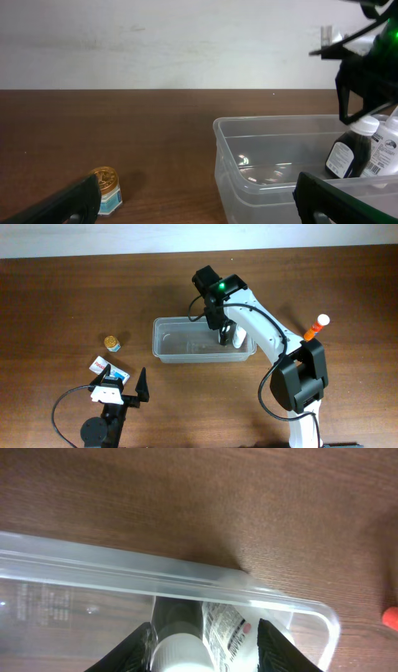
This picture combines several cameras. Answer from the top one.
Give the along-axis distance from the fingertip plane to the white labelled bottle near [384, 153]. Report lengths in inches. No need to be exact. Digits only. 7
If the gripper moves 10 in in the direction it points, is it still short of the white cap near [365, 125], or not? No.
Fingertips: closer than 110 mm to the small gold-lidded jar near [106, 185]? No.
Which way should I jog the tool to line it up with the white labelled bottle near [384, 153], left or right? right
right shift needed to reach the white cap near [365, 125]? Yes.
